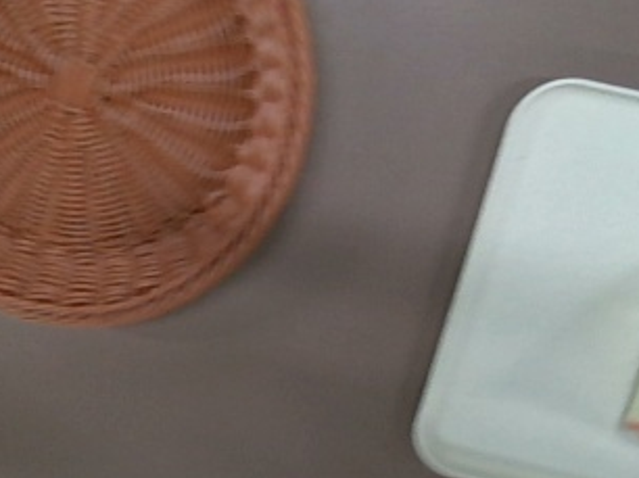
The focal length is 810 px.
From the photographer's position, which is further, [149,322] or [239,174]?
[149,322]

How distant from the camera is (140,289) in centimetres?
49.6

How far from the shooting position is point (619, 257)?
533mm

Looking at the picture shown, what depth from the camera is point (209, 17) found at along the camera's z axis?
489mm

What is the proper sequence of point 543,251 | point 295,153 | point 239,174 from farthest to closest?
point 543,251 > point 239,174 > point 295,153

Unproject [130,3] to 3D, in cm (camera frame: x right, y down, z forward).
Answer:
(-11.5, -14.3, 48.4)

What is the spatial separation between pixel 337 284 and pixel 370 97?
12.2 cm

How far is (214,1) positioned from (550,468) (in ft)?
1.227

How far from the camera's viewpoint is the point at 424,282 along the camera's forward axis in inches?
21.17

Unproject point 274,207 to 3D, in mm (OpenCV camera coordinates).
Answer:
(-27, -18, 470)

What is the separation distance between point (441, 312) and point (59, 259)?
9.94 inches

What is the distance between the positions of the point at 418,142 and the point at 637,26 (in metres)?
0.137

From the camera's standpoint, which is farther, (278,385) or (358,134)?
(278,385)

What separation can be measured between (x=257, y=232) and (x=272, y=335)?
0.329 ft

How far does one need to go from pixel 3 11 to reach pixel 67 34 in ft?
0.150

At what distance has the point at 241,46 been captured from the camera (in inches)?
19.47

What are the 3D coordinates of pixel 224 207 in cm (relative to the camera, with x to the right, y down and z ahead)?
(-5.9, -1.9, 49.9)

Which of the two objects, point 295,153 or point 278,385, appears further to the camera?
point 278,385

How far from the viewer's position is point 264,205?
0.471m

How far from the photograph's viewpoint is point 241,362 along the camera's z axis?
0.551 m

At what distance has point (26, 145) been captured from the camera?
1.669ft

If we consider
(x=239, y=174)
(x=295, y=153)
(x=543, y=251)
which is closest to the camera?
(x=295, y=153)

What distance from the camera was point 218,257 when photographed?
48.0 centimetres
